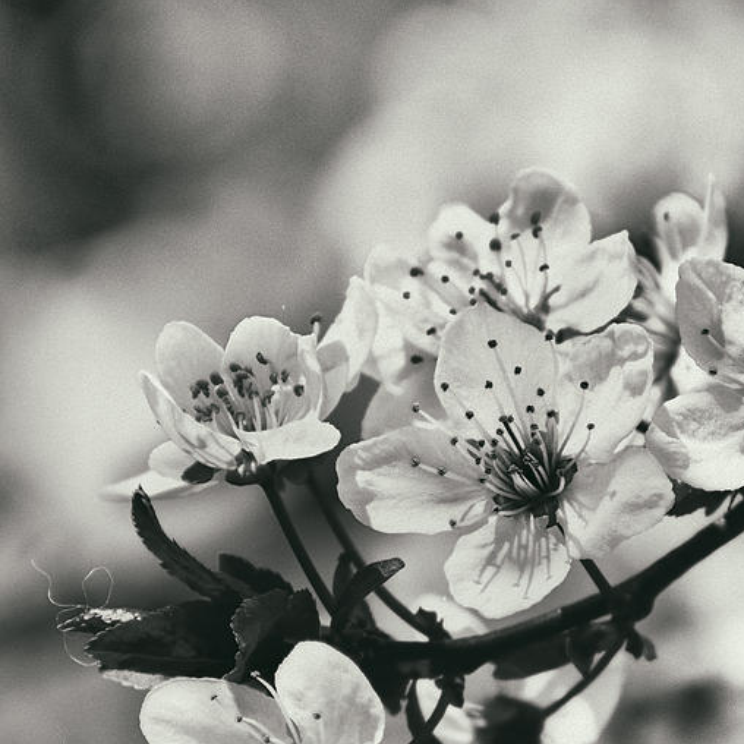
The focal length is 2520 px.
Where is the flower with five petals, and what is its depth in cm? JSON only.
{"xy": [517, 459], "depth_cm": 17.5}
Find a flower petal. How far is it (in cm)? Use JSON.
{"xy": [412, 484], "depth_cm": 17.3}
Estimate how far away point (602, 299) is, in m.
0.186
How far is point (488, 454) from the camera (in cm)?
17.5
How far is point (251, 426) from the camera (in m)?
0.181
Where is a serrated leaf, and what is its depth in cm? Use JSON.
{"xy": [167, 642], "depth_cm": 16.9}
